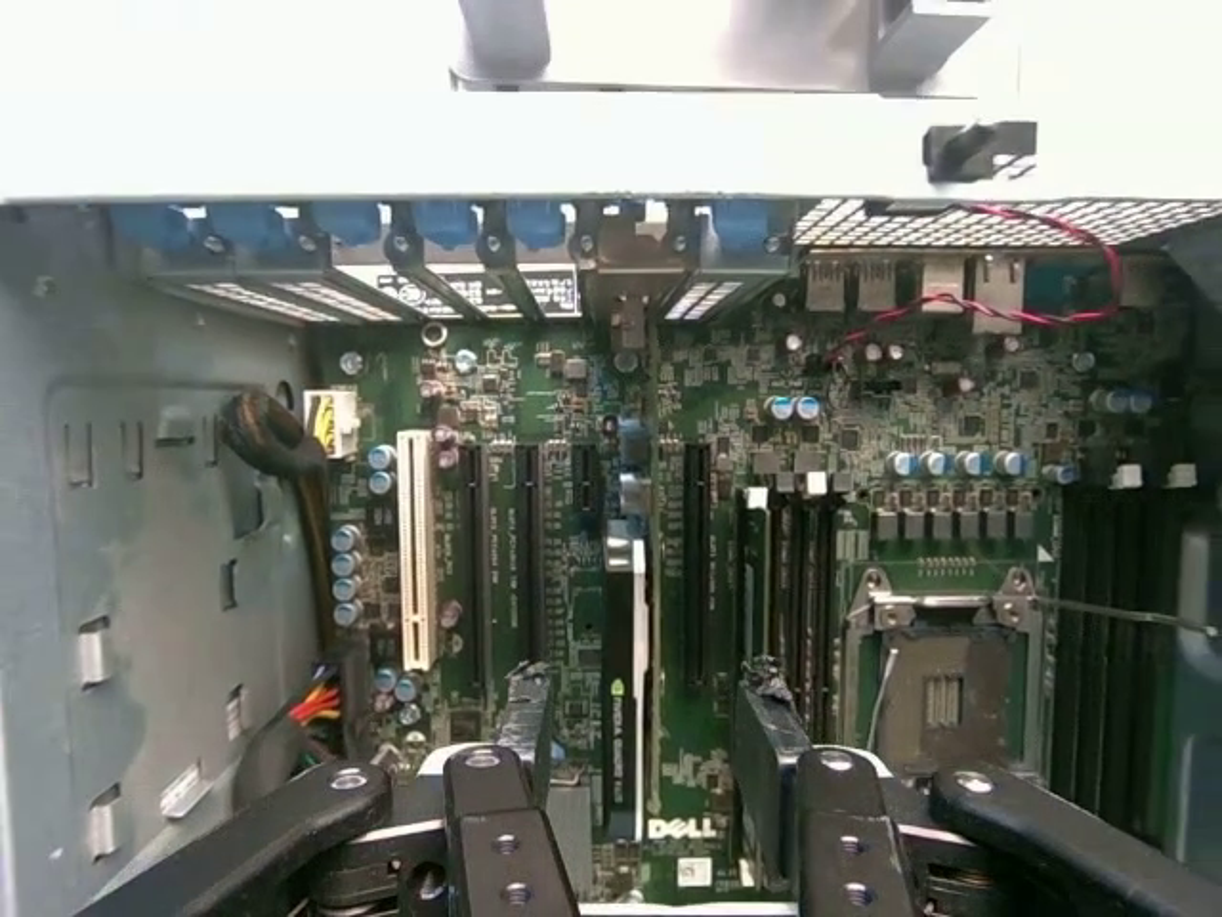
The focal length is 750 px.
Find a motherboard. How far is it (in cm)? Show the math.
Location: (799, 488)
Endpoints: (334, 612), (1062, 562)
Size in pixels = √((1062 − 334)² + (612 − 562)²) = 730 px
Actual size ≈ 27.4 cm
Depth = focal length × actual size ÷ size in pixels = 750 × 27.4 ÷ 730 = 28.2 cm
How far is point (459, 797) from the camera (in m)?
0.092
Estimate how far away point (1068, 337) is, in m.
0.278
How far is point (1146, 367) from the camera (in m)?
0.279
